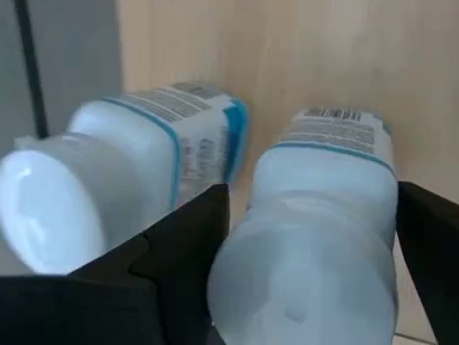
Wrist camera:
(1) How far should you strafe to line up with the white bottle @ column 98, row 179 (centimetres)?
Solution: Left 5.4 centimetres
